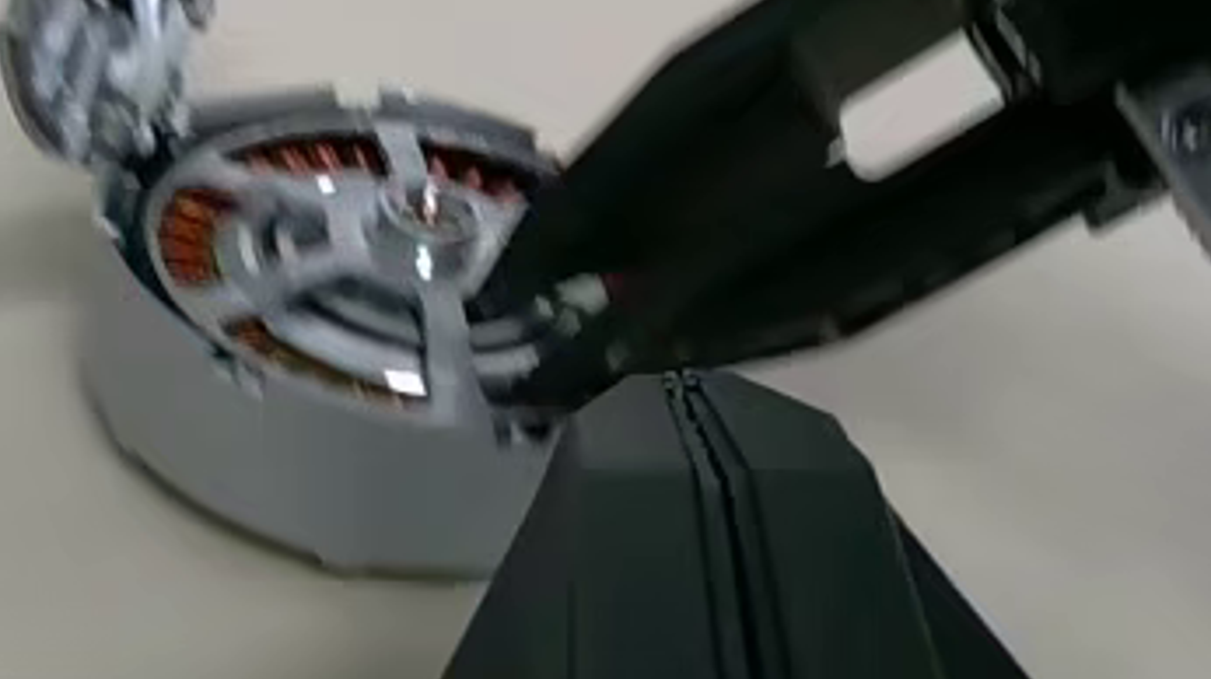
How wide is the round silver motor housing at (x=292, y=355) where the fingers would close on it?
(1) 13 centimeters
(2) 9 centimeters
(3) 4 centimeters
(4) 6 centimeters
4
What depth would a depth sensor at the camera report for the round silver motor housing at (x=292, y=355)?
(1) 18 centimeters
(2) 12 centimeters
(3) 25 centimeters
1
